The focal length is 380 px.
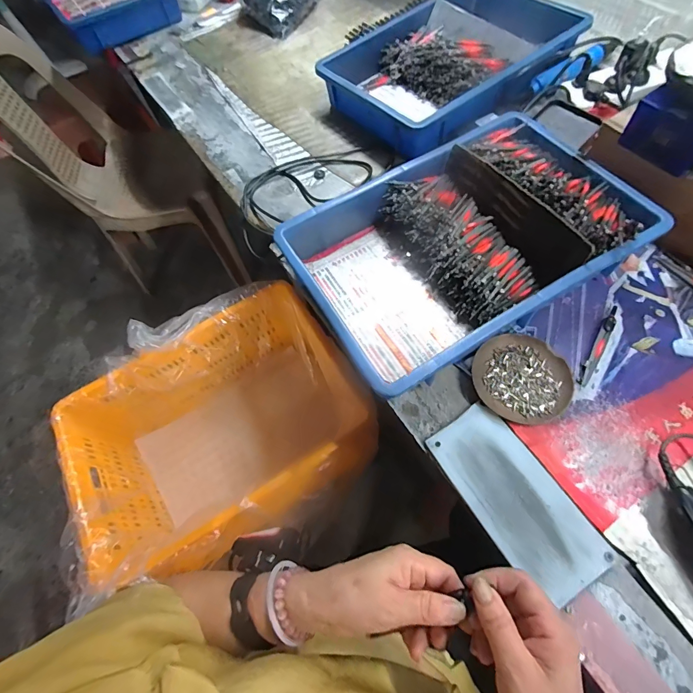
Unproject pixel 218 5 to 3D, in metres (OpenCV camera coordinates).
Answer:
(-0.348, -0.931, 1.029)

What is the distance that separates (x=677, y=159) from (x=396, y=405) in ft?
1.496

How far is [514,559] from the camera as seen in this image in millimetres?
378

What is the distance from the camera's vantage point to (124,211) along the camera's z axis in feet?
3.461

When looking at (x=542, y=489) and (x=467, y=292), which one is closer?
(x=542, y=489)

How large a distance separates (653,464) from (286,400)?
0.663 metres

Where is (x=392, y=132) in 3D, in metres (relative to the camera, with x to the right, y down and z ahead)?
(0.082, -0.381, 0.672)

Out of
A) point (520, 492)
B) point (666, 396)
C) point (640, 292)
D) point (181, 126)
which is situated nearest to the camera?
point (520, 492)

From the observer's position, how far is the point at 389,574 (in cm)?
30.5

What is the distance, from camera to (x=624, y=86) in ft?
2.096

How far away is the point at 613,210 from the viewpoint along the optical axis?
491 mm

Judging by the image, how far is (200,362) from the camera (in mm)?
795

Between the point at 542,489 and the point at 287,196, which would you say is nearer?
the point at 542,489

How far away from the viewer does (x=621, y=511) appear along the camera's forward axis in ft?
1.309

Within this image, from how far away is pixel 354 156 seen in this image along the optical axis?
2.277 feet

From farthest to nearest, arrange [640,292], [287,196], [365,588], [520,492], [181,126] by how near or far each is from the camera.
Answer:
[181,126] > [287,196] > [640,292] > [520,492] > [365,588]

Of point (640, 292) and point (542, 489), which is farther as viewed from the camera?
point (640, 292)

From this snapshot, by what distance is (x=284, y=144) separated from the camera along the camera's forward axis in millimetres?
728

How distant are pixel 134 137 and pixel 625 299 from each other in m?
1.369

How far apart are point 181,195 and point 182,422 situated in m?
0.634

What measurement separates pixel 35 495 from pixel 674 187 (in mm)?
1676

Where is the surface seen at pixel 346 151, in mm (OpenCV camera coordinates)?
(0, -364, 704)

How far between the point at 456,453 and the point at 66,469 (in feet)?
2.047
